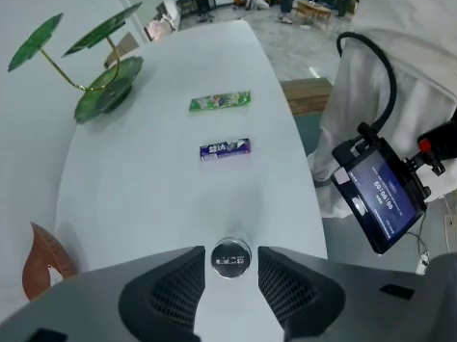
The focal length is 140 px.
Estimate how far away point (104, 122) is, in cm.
29.2
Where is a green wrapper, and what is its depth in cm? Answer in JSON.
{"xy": [219, 101], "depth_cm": 24.5}
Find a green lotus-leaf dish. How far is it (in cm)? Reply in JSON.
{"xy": [106, 95], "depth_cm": 30.8}
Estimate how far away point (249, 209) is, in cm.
18.9
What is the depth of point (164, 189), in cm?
21.3
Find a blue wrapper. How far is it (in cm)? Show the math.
Location: (225, 148)
Endpoints: (200, 153), (249, 145)
Apparent span = √((249 - 200)² + (153 - 145)²) = 50 px
True span ≈ 7.4 cm
Depth = focal length · true span / apparent span = 140 · 7.4 / 50 = 20.7 cm
